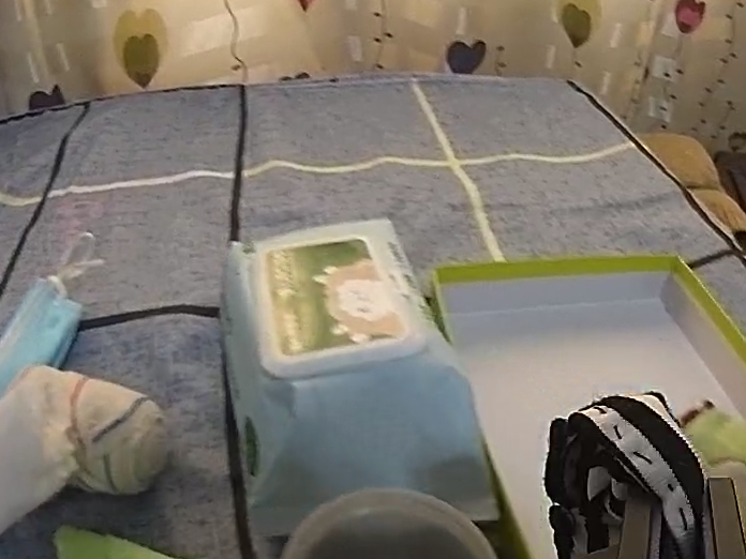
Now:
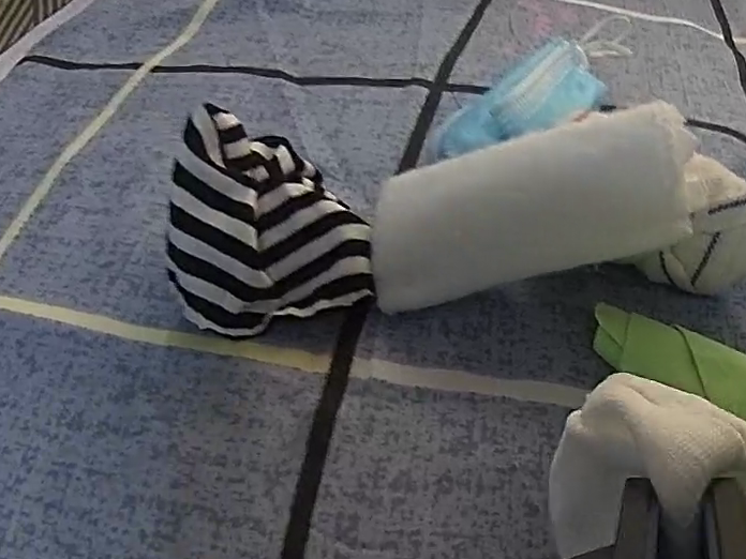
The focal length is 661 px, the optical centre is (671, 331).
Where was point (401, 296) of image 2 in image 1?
out of view
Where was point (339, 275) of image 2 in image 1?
out of view
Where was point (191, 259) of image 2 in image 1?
out of view
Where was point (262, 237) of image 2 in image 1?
out of view
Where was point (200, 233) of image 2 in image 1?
out of view
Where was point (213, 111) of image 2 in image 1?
out of view
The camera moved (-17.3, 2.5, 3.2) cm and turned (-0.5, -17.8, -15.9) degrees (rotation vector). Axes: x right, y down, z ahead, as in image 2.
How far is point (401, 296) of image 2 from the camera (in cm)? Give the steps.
Same point in image 1: out of view, so can't triangulate
Depth by eye ≈ 18.7 cm
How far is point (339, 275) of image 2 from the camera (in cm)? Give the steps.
Same point in image 1: out of view, so can't triangulate
Depth by eye ≈ 17.8 cm
